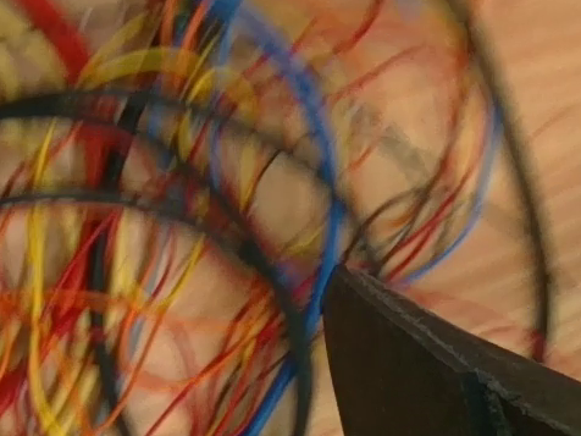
(1) Can you tell how far point x=28, y=345 is from the camera? Round it.
Solution: About 28 centimetres from the camera.
(2) Report the point-to-point distance between point x=78, y=407 and point x=264, y=358. Round it.
Solution: Best guess: 8 centimetres.
(3) What is the true 3D distance from point x=40, y=75 to point x=95, y=308? Round it.
Solution: Somewhere around 9 centimetres.
(4) Measured from the camera, is point x=444, y=369 farther than point x=40, y=75? True or false?
Solution: false
